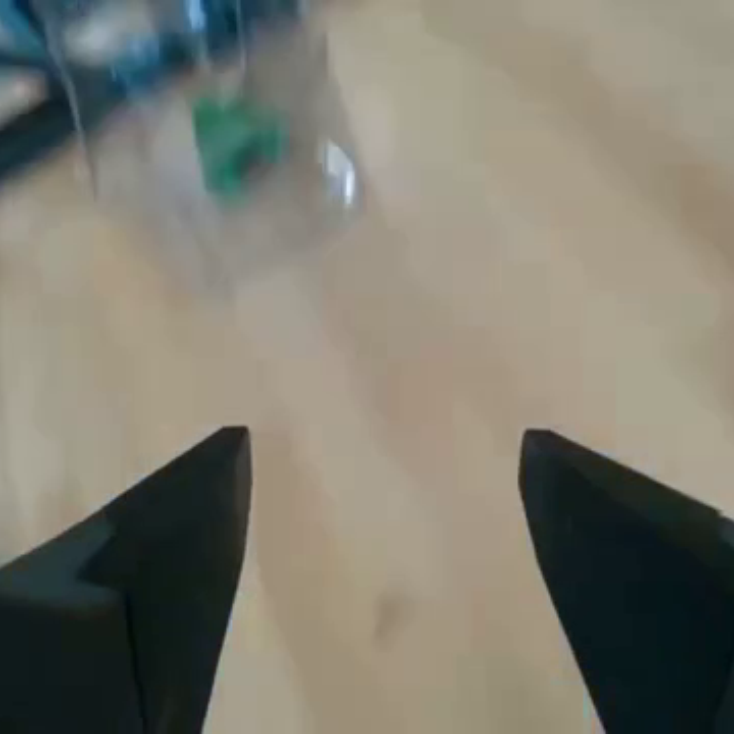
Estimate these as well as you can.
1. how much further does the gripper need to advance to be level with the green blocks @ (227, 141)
43.5 cm.
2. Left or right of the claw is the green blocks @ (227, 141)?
Left.
